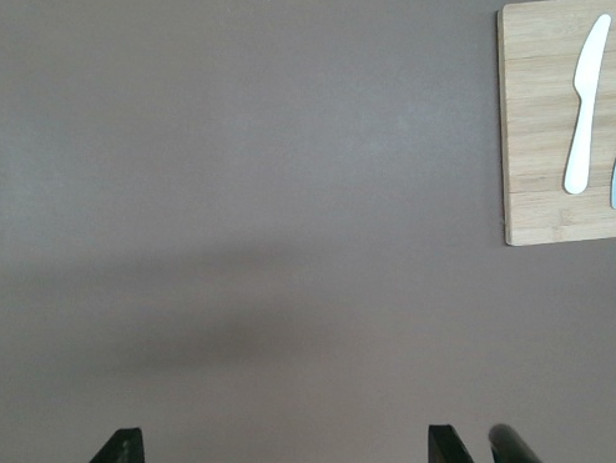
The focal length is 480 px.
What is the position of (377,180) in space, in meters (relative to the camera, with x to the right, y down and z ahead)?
(0.072, -0.053, 0.504)

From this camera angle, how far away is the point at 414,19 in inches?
19.23

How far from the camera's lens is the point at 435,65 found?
1.615ft

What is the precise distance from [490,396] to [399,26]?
406 mm

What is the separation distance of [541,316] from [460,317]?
0.293ft

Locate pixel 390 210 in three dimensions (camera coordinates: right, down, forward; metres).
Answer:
(0.087, -0.022, 0.507)

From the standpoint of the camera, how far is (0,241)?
1.696 ft

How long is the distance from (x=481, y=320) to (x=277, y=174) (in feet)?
0.888

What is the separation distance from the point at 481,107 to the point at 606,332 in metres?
0.282

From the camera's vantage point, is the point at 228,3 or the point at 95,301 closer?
the point at 228,3

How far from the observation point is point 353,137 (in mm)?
501

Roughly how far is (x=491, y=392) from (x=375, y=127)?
12.49 inches

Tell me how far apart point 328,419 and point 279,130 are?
320 millimetres

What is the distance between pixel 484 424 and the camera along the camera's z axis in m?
0.529

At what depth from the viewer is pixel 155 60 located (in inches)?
19.52

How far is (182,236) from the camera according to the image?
51.3 centimetres

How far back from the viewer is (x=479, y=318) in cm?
51.7

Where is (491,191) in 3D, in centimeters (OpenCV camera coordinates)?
(19.3, -4.2, 50.4)

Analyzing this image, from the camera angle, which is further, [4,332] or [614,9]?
[4,332]

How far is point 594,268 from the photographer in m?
0.510

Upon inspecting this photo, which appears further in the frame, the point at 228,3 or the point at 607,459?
the point at 607,459
